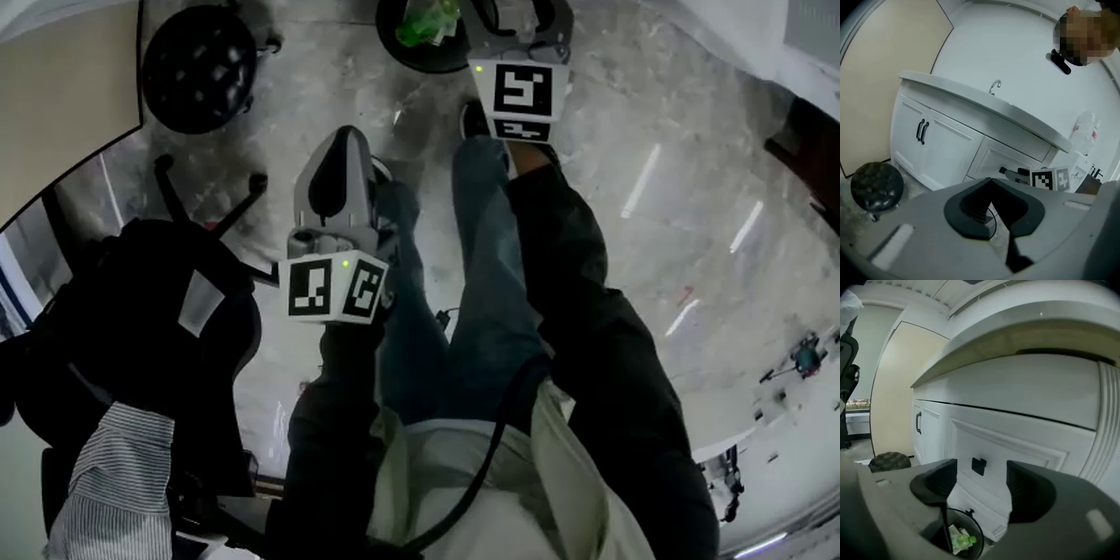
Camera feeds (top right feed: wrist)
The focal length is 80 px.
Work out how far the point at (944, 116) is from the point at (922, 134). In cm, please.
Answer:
approx. 15.2 centimetres
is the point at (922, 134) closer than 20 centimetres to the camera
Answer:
nope
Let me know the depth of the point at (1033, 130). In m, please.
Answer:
approx. 0.248 metres
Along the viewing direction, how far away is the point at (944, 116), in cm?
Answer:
approx. 34.7 centimetres
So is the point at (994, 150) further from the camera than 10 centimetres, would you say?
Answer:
yep
